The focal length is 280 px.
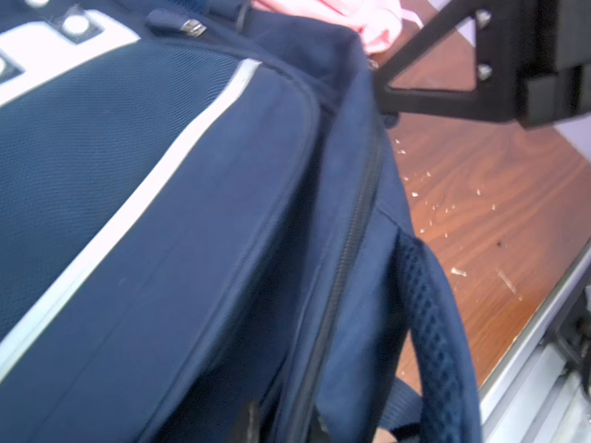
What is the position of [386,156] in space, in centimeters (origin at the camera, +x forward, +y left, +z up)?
(13.1, -4.1, 2.7)

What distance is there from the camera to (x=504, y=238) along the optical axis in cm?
33.6

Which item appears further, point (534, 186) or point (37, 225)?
point (534, 186)

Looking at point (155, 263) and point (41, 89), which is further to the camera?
point (41, 89)

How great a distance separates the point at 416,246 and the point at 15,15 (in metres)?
0.230

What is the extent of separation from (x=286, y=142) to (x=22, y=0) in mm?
171

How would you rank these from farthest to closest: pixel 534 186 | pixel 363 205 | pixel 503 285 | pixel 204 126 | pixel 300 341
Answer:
1. pixel 534 186
2. pixel 503 285
3. pixel 204 126
4. pixel 363 205
5. pixel 300 341

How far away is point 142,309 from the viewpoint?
0.091m

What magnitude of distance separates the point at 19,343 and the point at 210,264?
64mm

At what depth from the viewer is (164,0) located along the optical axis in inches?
7.75

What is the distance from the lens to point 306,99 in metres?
0.144

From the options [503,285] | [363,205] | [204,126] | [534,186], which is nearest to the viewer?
[363,205]

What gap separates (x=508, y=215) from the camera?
35.9cm

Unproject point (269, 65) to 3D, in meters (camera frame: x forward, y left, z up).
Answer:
(0.150, 0.015, 0.078)

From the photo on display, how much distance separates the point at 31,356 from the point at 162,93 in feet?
0.368

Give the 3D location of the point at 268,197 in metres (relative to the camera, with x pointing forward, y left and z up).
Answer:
(0.115, 0.012, 0.009)

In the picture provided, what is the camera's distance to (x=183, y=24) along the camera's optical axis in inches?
6.59

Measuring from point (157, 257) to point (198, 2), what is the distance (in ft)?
0.639

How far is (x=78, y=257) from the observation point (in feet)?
0.306

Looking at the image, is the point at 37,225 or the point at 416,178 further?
the point at 416,178

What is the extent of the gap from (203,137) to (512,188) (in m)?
0.416

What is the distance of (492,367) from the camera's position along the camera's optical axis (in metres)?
0.258

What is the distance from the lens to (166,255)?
0.099m
